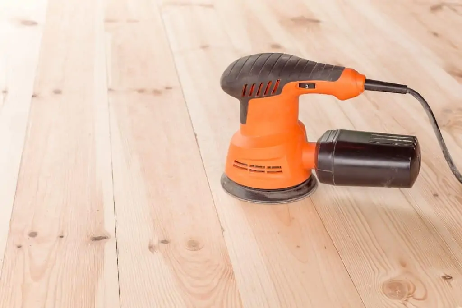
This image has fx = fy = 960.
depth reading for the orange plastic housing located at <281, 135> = 1.3 m.
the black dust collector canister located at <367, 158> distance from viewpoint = 1.2 m.
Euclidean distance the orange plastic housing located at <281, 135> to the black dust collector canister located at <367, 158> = 0.1 m.
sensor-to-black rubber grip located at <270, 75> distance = 1.2 m.
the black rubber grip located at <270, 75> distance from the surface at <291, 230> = 0.2 m.
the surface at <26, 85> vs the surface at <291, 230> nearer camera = The surface at <291, 230>.
